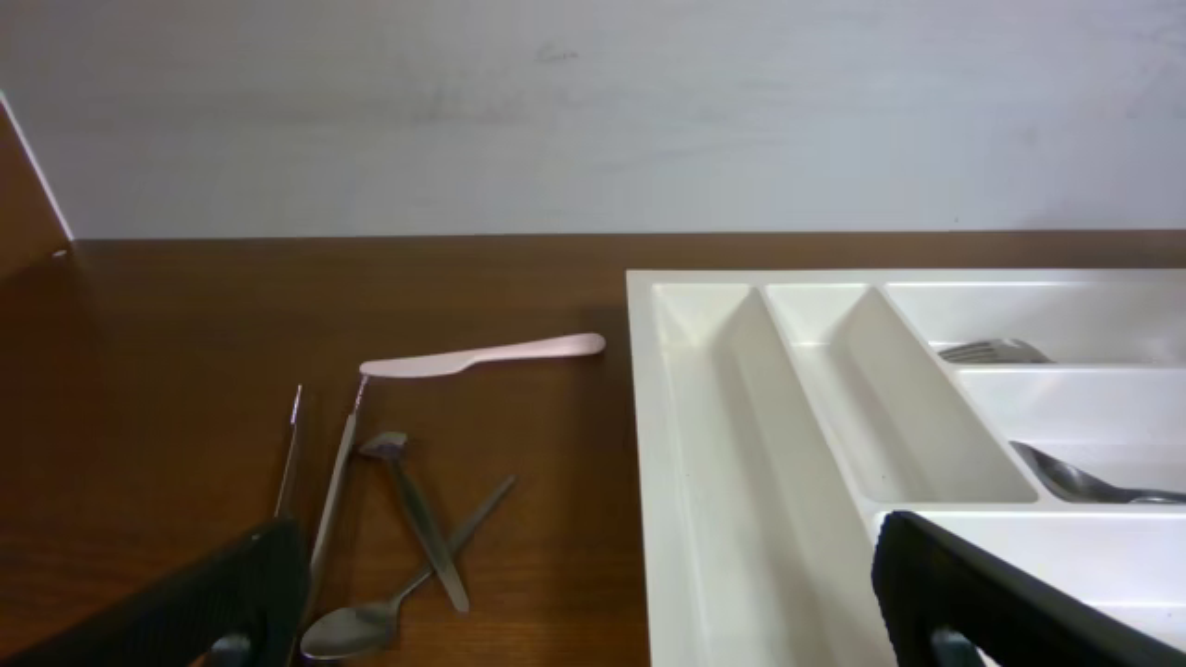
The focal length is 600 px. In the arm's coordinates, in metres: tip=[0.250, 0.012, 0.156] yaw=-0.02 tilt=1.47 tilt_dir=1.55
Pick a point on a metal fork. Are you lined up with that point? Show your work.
Metal fork: at (977, 351)
Where the gripper would land if lowered straight down: below the picture
Error right in the picture: about 0.274 m
Error up in the picture: about 0.297 m
Picture right, in the arm's axes = (cos(yaw), sin(yaw)) = (cos(-0.02), sin(-0.02)) = (1.000, -0.020)
Picture up, in the arm's axes = (-sin(yaw), cos(yaw)) = (0.020, 1.000)
Move = error right * picture right + error up * picture up = 0.274 * (1.000, -0.020) + 0.297 * (0.020, 1.000) = (0.280, 0.292) m
Goal = tip + move = (0.250, 0.012) + (0.280, 0.292) = (0.530, 0.304) m
Length of the move = sqrt(0.280^2 + 0.292^2) = 0.405 m
Lined up (within 0.02 m)? 0.405 >= 0.02, so no
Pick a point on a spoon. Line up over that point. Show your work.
Spoon: at (353, 632)
Where the gripper would land if lowered straight down: below the picture
Error right in the picture: about -0.106 m
Error up in the picture: about 0.088 m
Picture right, in the arm's axes = (cos(yaw), sin(yaw)) = (cos(-0.02), sin(-0.02)) = (1.000, -0.020)
Picture up, in the arm's axes = (-sin(yaw), cos(yaw)) = (0.020, 1.000)
Move = error right * picture right + error up * picture up = -0.106 * (1.000, -0.020) + 0.088 * (0.020, 1.000) = (-0.104, 0.090) m
Goal = tip + move = (0.250, 0.012) + (-0.104, 0.090) = (0.146, 0.102) m
Length of the move = sqrt((-0.104)^2 + 0.090^2) = 0.138 m
Already lined up (within 0.02 m)? 0.138 >= 0.02, so no
